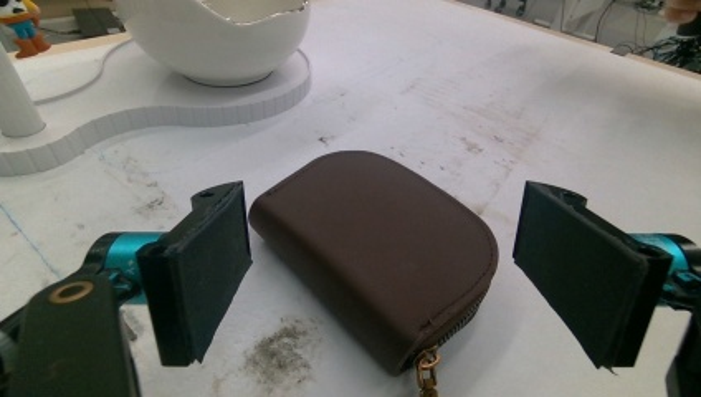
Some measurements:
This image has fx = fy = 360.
In this image, is the brown pouch at pixel (387, 248) narrower than 20 centimeters? Write 1 for yes and 0 for no.

1

How do the white bowl at pixel (222, 40) and the brown pouch at pixel (387, 248) compare, which is closer to the camera?

brown pouch

What's the 3D distance the brown pouch at pixel (387, 248) to the white bowl at pixel (222, 40) (centimetres)? Just the number.

17.6

